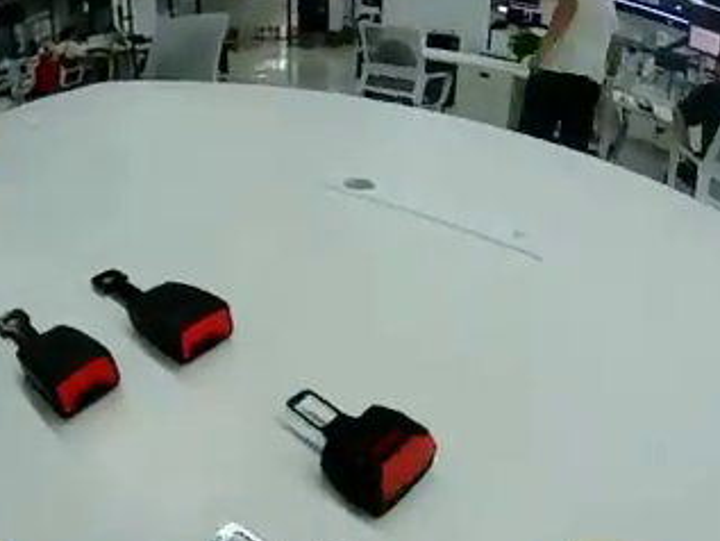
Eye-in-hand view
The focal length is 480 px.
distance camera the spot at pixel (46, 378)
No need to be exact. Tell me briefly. Along the camera's viewing axis, the spot at pixel (46, 378) is 26 cm out.
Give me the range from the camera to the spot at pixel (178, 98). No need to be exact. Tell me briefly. The estimated depth of the spot at pixel (178, 98) from the camera is 118 cm.
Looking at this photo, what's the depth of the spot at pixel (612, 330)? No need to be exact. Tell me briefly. The depth of the spot at pixel (612, 330) is 42 cm.
